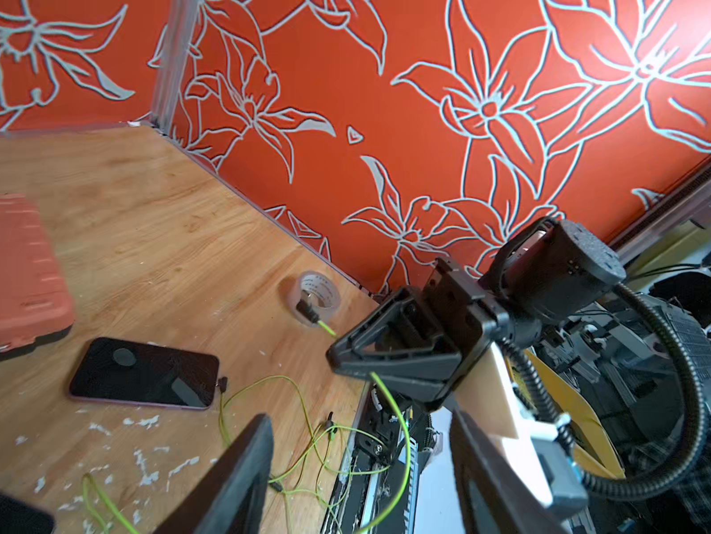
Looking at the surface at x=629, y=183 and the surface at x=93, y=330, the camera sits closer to the surface at x=93, y=330.
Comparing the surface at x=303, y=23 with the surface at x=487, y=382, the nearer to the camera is the surface at x=487, y=382.
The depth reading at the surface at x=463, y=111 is 0.592 m.
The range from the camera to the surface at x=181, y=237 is 0.545 m.
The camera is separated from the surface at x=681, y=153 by 0.540 m.
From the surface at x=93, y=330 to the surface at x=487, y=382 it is 0.448 m.
